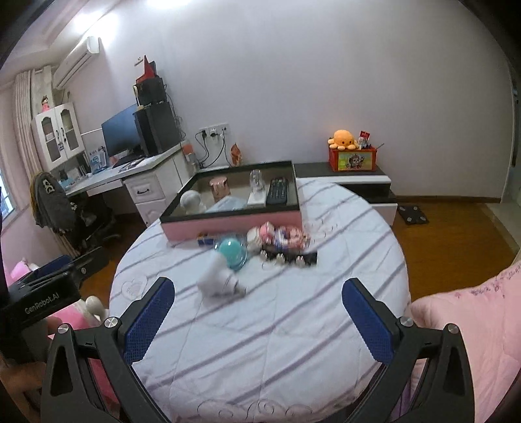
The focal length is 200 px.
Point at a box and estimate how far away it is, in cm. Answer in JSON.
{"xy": [179, 226], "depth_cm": 38.3}
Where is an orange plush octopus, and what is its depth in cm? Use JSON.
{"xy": [342, 140], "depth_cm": 115.8}
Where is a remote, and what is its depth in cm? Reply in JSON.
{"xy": [277, 194], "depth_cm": 44.7}
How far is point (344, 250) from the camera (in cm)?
30.2
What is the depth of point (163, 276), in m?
0.322
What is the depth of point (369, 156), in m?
1.168
